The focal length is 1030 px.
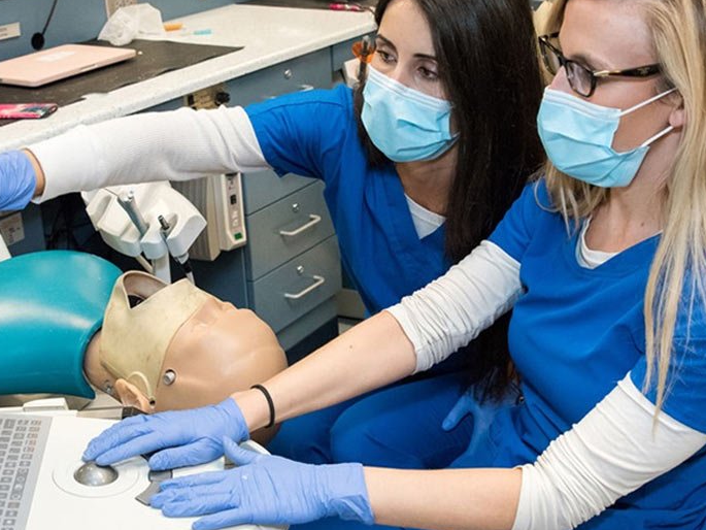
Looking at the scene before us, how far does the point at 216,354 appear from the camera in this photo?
1252 millimetres

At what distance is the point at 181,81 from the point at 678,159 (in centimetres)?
124

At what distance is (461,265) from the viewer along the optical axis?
53.9 inches

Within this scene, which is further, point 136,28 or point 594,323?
point 136,28

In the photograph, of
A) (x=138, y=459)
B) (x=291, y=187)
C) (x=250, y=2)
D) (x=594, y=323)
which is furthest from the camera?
(x=250, y=2)

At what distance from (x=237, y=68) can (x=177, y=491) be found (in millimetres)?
1417

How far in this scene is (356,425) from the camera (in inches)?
59.5

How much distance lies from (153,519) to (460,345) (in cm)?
58

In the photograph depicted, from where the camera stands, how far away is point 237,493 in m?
0.95

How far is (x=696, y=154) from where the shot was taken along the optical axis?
3.55 ft

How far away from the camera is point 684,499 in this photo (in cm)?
115

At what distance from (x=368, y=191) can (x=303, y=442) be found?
39cm

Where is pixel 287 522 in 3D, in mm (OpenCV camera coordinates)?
(-61, 238, 961)

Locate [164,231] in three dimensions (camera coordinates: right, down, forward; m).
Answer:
(-0.31, -0.06, 1.69)

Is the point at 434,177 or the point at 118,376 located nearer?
the point at 118,376

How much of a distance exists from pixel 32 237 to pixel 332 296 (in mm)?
885

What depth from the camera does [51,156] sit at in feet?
4.53

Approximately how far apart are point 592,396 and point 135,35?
5.83 ft

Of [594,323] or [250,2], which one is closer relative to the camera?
[594,323]

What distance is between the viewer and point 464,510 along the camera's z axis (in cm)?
107

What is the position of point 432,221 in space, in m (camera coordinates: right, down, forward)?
(0.12, -0.06, 1.54)

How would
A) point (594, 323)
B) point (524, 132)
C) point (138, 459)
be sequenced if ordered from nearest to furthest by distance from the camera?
point (138, 459) < point (594, 323) < point (524, 132)

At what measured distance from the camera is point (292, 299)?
2.52m
